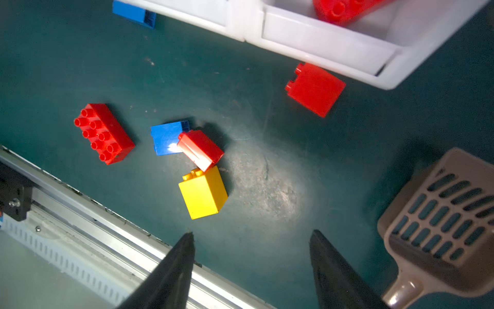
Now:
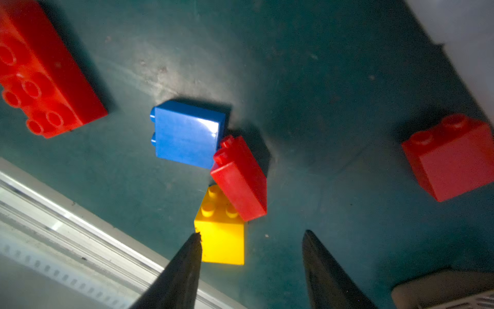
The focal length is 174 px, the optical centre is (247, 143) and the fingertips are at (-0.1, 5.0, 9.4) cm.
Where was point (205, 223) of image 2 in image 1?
[185, 182]
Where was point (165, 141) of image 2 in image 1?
[159, 144]
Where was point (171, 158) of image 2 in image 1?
[164, 153]
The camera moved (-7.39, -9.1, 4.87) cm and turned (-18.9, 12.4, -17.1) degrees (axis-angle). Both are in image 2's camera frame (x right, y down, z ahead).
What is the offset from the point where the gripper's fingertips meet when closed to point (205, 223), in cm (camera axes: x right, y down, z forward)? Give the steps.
Match in image 1: (185, 182)
Lens distortion: small
Without the rotation = (185, 182) rotated by (18.9, -12.4, 17.1) degrees = (138, 97)
Disparity in y = 97 - 223 = -126 px
Pixels from centre = 97 - 143 = -46 px
Depth = (focal length * move down - pixels from centre * move ahead) / disparity = (174 * (-9.1) - (-46) * 4.87) / (-126) = (-1583.4 - (-224.02)) / (-126) = -1359.38 / (-126) = 10.8 cm
Right of the camera ≈ -2.6 cm
Down from the camera ≈ 4.7 cm
Offset = (right, down, depth) - fingertips = (-2.6, 4.7, 10.8) - (-0.1, 5.0, 9.4) = (-2.5, -0.3, 1.4) cm
Between the fingers? maybe
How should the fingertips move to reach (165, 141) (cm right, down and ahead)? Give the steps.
Match in image 1: (159, 144)
Lens distortion: small
Without the rotation = (159, 144) rotated by (18.9, -12.4, 17.1) degrees = (109, 40)
Disparity in y = 40 - 141 = -101 px
Pixels from centre = 40 - 143 = -103 px
Depth = (focal length * move down - pixels from centre * move ahead) / disparity = (174 * (-9.1) - (-103) * 4.87) / (-101) = (-1583.4 - (-501.61)) / (-101) = -1081.79 / (-101) = 10.7 cm
Right of the camera = (x - centre x) * depth / focal length = (165 - 247) * 10.7 / 174 = -5.0 cm
Down from the camera = (y - centre y) * depth / focal length = (141 - 143) * 10.7 / 174 = -0.1 cm
Offset = (right, down, depth) - fingertips = (-5.0, -0.1, 10.7) - (-0.1, 5.0, 9.4) = (-4.9, -5.1, 1.3) cm
Between the fingers? no
